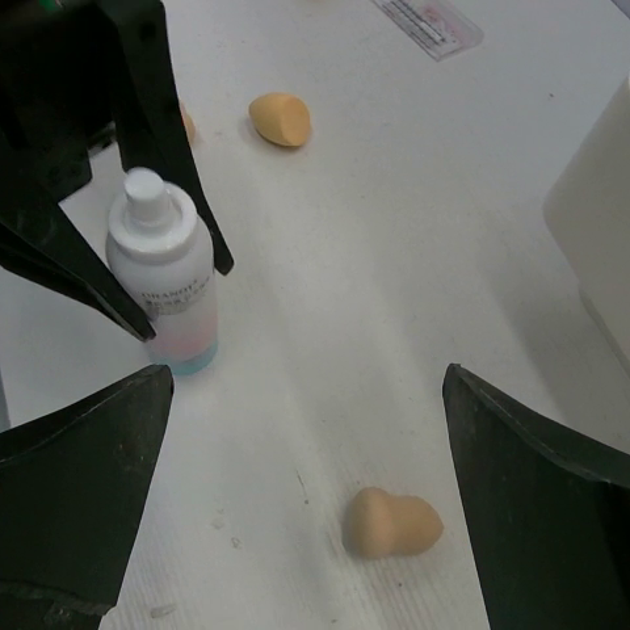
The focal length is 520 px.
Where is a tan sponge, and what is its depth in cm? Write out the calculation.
Location: (393, 523)
Opposite edges: (393, 494), (393, 555)
Span in pixels = 555 - 494 = 61 px
Actual span ≈ 3.3 cm
Distance from the camera = focal length · actual span / span in pixels = 520 · 3.3 / 61 = 28.1 cm
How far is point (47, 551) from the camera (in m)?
0.086
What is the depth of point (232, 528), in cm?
30.8
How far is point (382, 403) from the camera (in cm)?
35.1
